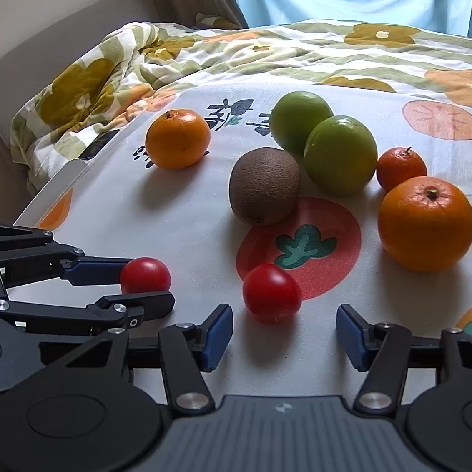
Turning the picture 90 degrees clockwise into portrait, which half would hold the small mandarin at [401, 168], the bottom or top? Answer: bottom
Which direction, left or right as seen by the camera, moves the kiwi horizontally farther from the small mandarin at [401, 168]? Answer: left
